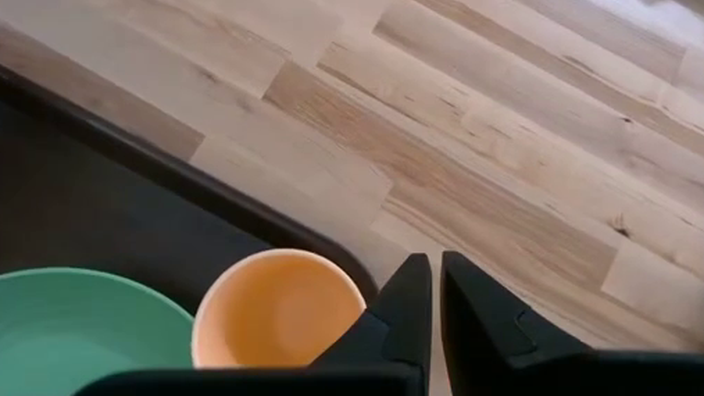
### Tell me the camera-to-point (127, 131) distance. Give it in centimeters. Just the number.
34.2

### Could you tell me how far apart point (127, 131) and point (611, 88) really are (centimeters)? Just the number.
37.4

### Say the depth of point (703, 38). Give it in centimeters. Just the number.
34.9

